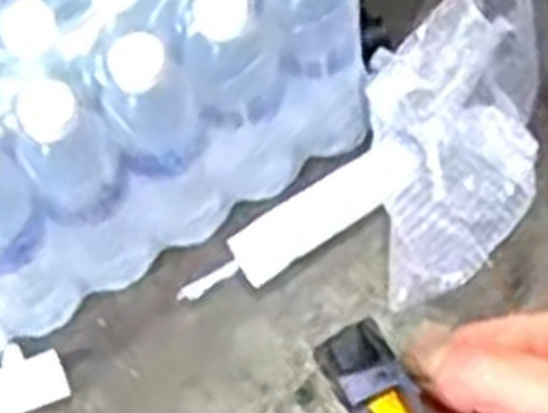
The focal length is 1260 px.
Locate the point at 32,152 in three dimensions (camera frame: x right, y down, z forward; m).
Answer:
(-0.150, -0.034, 0.785)

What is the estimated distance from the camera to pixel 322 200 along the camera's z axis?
91.5 centimetres

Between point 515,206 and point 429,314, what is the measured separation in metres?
0.124

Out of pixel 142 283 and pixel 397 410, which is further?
pixel 142 283

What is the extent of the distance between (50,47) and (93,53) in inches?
1.31

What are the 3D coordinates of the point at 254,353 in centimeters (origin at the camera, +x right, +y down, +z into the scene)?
(-1.4, 10.3, 90.0)

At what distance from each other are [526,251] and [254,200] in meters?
0.203

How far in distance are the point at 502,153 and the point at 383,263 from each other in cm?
13.1

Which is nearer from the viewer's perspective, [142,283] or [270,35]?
[270,35]

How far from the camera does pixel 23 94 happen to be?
75.2 centimetres

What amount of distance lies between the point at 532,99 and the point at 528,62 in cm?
2.8

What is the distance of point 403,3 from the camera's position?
1048mm

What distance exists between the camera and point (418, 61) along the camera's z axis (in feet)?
2.826

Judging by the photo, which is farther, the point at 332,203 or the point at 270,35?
the point at 332,203

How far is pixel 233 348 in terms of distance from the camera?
905 millimetres

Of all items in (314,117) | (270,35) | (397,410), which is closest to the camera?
(397,410)

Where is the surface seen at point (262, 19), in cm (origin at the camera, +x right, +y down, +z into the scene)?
(-0.8, -12.0, 80.7)

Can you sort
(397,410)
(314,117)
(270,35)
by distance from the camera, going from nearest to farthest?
(397,410), (270,35), (314,117)

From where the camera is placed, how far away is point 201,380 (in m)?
0.884

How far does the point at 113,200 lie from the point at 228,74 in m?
0.110

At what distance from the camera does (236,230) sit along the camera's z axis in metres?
0.942

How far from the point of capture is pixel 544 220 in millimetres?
914

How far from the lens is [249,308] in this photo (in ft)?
3.030
